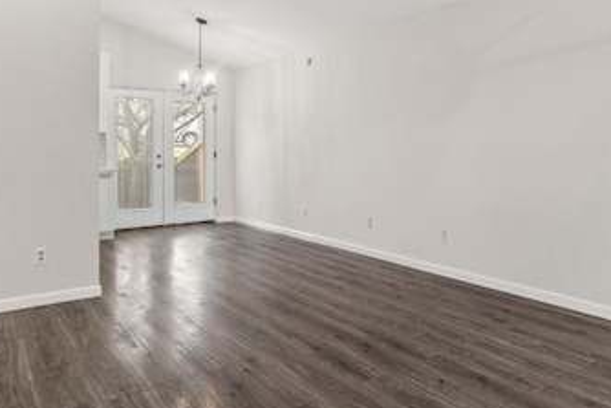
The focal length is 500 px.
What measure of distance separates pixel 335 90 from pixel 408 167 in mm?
1640

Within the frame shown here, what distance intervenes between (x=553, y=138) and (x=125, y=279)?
13.2 feet

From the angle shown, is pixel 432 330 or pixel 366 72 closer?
pixel 432 330

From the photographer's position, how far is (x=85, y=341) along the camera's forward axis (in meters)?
3.48

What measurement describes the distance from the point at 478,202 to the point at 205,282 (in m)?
2.56

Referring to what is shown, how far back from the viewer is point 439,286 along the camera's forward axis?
4.37 metres

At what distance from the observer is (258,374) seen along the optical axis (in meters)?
2.84

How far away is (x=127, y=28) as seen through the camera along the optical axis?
791 centimetres

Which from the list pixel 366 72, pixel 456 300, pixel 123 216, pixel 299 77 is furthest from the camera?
pixel 123 216

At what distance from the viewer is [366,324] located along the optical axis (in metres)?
3.51

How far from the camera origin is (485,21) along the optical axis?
160 inches

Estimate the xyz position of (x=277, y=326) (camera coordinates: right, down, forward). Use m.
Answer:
(-0.16, 0.81, 3.55)

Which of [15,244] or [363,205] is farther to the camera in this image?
[363,205]

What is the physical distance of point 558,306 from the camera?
366cm

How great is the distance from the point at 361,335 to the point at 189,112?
621 centimetres

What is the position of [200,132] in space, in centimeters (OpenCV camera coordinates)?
(-170, -125, 873)

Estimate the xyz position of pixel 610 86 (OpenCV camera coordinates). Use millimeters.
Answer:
(2172, -829, 3199)

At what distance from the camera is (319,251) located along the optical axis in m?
6.04

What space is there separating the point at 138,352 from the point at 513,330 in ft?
7.69

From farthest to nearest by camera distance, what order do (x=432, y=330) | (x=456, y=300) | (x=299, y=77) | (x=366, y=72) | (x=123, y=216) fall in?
(x=123, y=216)
(x=299, y=77)
(x=366, y=72)
(x=456, y=300)
(x=432, y=330)

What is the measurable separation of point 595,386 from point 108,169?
6.48 meters

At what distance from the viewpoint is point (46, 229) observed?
4.30 m
